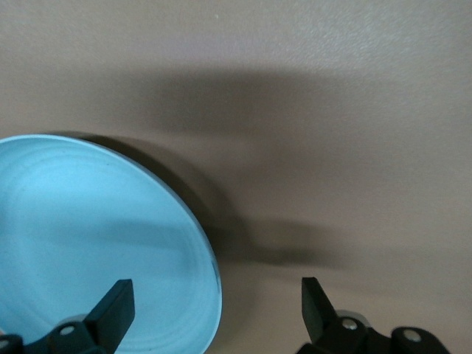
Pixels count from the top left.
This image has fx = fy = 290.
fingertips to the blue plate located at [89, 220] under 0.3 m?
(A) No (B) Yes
(B)
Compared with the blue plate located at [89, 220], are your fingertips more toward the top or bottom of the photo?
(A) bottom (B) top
(A)
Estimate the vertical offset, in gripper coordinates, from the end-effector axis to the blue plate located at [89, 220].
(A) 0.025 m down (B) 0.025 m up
(B)
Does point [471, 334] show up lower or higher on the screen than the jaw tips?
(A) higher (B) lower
(B)
